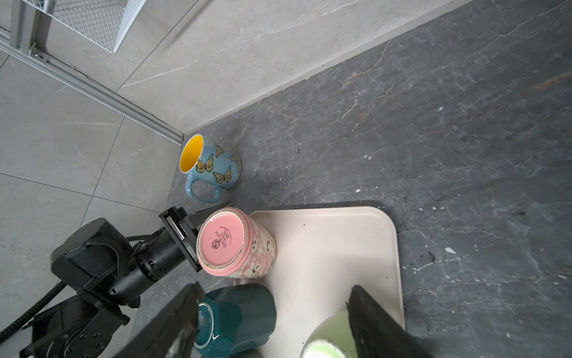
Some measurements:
The longest side of the pink mug @ (237, 249) is approximately 12.6 centimetres.
Going straight from the beige tray @ (336, 245) to the blue butterfly mug @ (207, 163) covers 28.8 centimetres.
The pink mug @ (237, 249) lies at a distance from the handle @ (191, 179) of about 21.5 centimetres.
